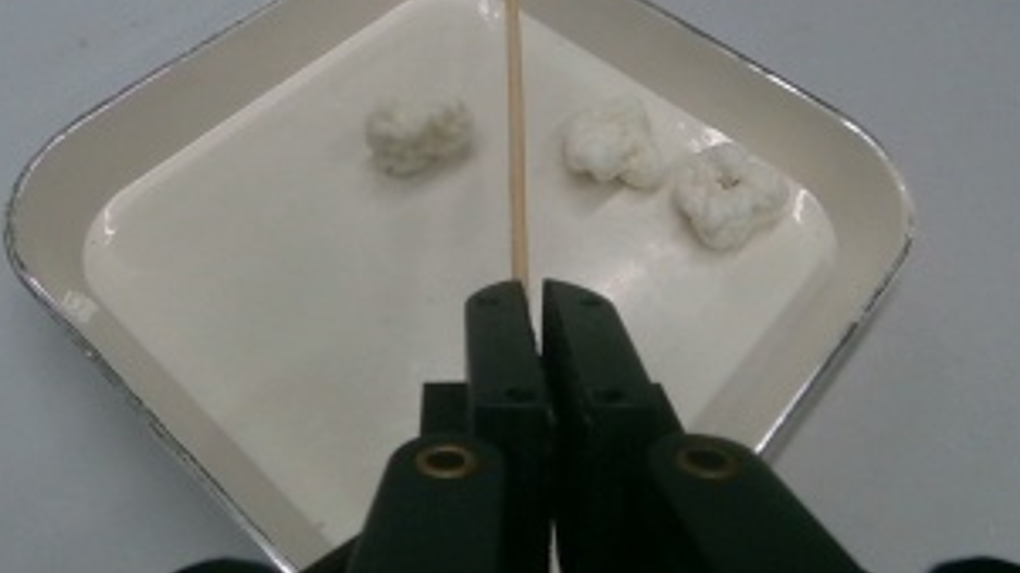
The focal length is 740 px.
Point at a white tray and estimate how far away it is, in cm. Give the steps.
Location: (255, 272)
Opposite edges: (166, 436), (771, 74)
Span in the image = √((771 − 166)² + (436 − 74)²) = 705 px
True span ≈ 15.2 cm
Depth = focal length × true span / span in the image = 740 × 15.2 / 705 = 16.0 cm
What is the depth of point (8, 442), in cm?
14.1
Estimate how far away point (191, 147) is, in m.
0.177
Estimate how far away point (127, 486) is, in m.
0.137
